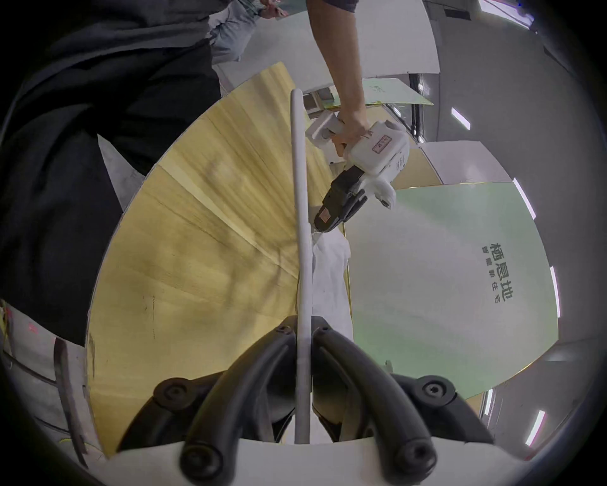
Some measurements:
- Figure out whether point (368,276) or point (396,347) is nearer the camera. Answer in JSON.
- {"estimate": "point (396,347)"}
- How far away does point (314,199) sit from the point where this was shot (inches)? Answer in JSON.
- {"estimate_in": 17.4}
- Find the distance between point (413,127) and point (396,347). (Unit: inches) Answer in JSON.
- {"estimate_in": 290.2}
